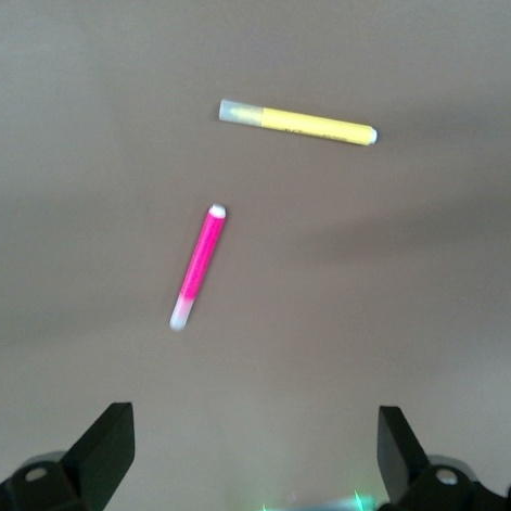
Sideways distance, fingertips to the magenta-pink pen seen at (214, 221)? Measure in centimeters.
5.4 centimeters left
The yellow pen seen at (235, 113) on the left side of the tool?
Yes
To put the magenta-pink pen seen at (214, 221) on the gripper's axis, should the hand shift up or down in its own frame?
Up
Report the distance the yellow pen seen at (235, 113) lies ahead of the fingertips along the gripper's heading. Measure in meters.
~0.196 meters
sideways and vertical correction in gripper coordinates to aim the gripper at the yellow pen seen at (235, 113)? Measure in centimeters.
3.0 centimeters left, then 15.9 centimeters up
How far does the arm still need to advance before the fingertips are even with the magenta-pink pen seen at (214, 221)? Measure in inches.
~8.9 inches
